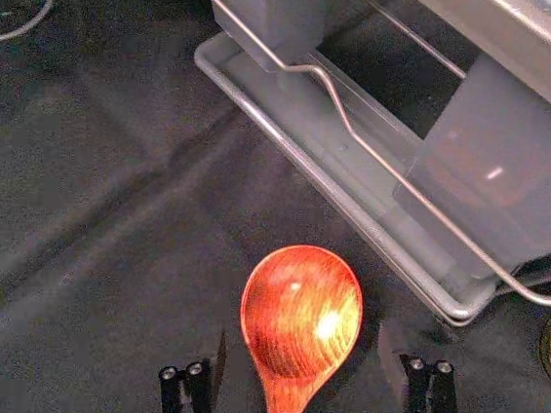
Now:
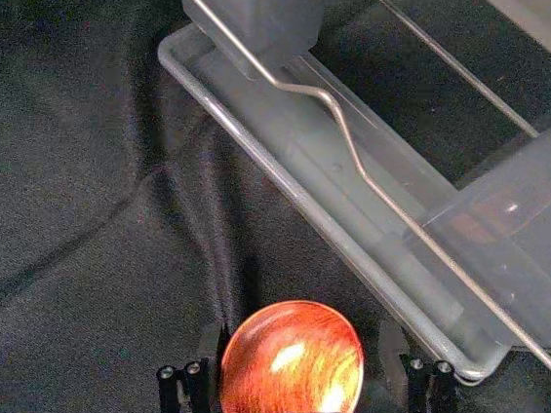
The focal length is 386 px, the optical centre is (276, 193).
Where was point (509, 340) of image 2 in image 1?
[481, 270]
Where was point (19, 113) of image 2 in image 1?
[84, 110]
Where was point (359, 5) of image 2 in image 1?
[362, 14]
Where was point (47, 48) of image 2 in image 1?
[105, 59]
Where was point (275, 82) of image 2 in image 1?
[284, 67]
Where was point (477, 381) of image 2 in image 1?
[466, 320]
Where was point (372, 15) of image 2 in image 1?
[372, 22]
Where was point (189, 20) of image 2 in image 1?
[220, 29]
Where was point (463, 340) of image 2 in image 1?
[454, 287]
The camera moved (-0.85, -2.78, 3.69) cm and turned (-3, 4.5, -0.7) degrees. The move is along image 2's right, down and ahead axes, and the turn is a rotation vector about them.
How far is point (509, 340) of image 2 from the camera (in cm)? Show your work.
Same point in image 1: (481, 270)
Lens distortion: small
Without the rotation = (481, 270) rotated by (3, -4.5, 0.7) degrees = (441, 249)
Shift in y = 249 − 340 = -91 px
Pixels from centre = 249 − 193 = 56 px
Depth = (focal length × move down − pixels from centre × move ahead) / shift = (386 × (-2.78) − 56 × 3.69) / (-91) = (-1073.08 − 206.64) / (-91) = -1279.72 / (-91) = 14.1 cm
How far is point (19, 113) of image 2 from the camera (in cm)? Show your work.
Same point in image 1: (84, 110)
Lens distortion: small
Without the rotation = (84, 110) rotated by (3, -4.5, 0.7) degrees = (43, 82)
Shift in y = 82 − 113 = -31 px
Pixels from centre = 82 − 193 = -111 px
Depth = (focal length × move down − pixels from centre × move ahead) / shift = (386 × (-2.78) − (-111) × 3.69) / (-31) = (-1073.08 − (-409.59)) / (-31) = -663.49 / (-31) = 21.4 cm
